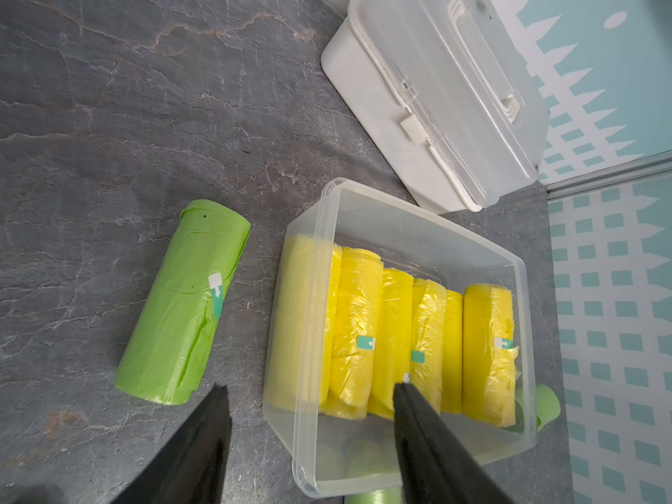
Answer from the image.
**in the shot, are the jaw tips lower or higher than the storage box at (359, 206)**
Lower

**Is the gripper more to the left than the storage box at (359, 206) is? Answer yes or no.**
Yes

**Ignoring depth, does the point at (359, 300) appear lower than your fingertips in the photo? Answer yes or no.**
No

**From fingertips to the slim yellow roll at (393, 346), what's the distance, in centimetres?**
19.8

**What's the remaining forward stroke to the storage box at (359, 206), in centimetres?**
16.5

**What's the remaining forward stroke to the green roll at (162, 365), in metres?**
0.059

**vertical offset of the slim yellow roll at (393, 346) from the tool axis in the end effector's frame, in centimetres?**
11.6 down

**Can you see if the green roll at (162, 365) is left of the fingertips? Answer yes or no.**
Yes

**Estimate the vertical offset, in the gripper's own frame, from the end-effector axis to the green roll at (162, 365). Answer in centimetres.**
5.1 down

